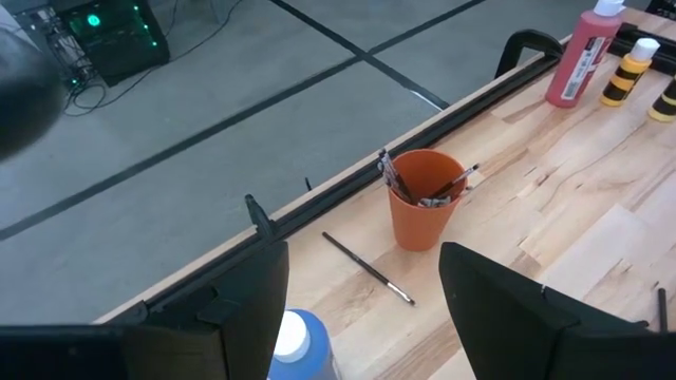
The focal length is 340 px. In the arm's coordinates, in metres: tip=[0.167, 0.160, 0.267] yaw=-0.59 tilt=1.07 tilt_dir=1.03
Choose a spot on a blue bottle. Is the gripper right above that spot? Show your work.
Blue bottle: pixel (303, 362)
Where the gripper would land: below the picture
Offset right in the picture ≈ -0.048 m
Offset up in the picture ≈ 0.005 m
Picture right, in the arm's axes = (cos(yaw), sin(yaw)) = (cos(-0.59), sin(-0.59)) = (0.831, -0.556)
Picture up, in the arm's axes = (-sin(yaw), cos(yaw)) = (0.556, 0.831)
Move = offset right × picture right + offset up × picture up = -0.048 × (0.831, -0.556) + 0.005 × (0.556, 0.831) = (-0.037, 0.031) m
Target = tip + move = (0.167, 0.160) + (-0.037, 0.031) = (0.130, 0.191) m
Distance to move = √((-0.037)² + 0.031²) = 0.048 m
Lined up (within 0.02 m)? 0.048 ≥ 0.02, so no
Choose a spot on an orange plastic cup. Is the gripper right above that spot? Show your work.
Orange plastic cup: pixel (428, 168)
Where the gripper would land: below the picture
Offset right in the picture ≈ 0.071 m
Offset up in the picture ≈ 0.215 m
Picture right, in the arm's axes = (cos(yaw), sin(yaw)) = (cos(-0.59), sin(-0.59)) = (0.831, -0.556)
Picture up, in the arm's axes = (-sin(yaw), cos(yaw)) = (0.556, 0.831)
Move = offset right × picture right + offset up × picture up = 0.071 × (0.831, -0.556) + 0.215 × (0.556, 0.831) = (0.179, 0.139) m
Target = tip + move = (0.167, 0.160) + (0.179, 0.139) = (0.346, 0.299) m
Distance to move = √(0.179² + 0.139²) = 0.227 m
Lined up (within 0.02 m)? 0.227 ≥ 0.02, so no
